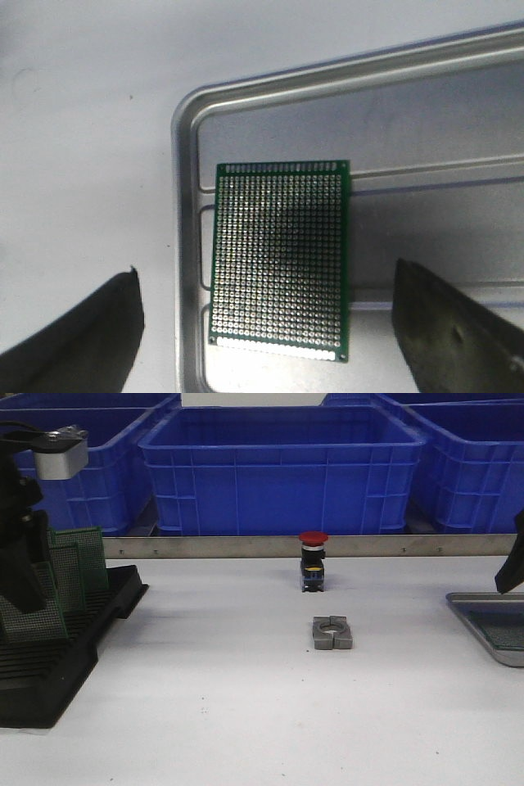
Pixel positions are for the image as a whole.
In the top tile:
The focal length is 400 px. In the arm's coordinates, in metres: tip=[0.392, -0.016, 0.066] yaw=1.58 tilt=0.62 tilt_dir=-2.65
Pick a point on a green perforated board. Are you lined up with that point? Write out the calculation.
Green perforated board: at (281, 260)
Spot straight below the gripper: (310, 285)
Offset right in the image ≈ -0.013 m
Offset up in the image ≈ 0.010 m
Image right, in the arm's axes = (cos(yaw), sin(yaw)) = (cos(1.58), sin(1.58)) = (-0.009, 1.000)
Image up, in the arm's axes = (-sin(yaw), cos(yaw)) = (-1.000, -0.009)
Move = offset right · image right + offset up · image up = -0.013 · (-0.009, 1.000) + 0.010 · (-1.000, -0.009) = (-0.010, -0.013) m
Goal = tip + move = (0.392, -0.016) + (-0.010, -0.013) = (0.382, -0.029) m
Length of the move = √((-0.010)² + (-0.013)²) = 0.016 m
Lined up (within 0.02 m)? 0.016 < 0.02, so yes
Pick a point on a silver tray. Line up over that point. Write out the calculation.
Silver tray: at (184, 245)
Spot straight below the gripper: (310, 285)
Offset right in the image ≈ -0.059 m
Offset up in the image ≈ 0.018 m
Image right, in the arm's axes = (cos(yaw), sin(yaw)) = (cos(1.58), sin(1.58)) = (-0.009, 1.000)
Image up, in the arm's axes = (-sin(yaw), cos(yaw)) = (-1.000, -0.009)
Move = offset right · image right + offset up · image up = -0.059 · (-0.009, 1.000) + 0.018 · (-1.000, -0.009) = (-0.017, -0.059) m
Goal = tip + move = (0.392, -0.016) + (-0.017, -0.059) = (0.375, -0.075) m
Length of the move = √((-0.017)² + (-0.059)²) = 0.061 m
Lined up before moving (within 0.02 m)? 0.061 ≥ 0.02, so no
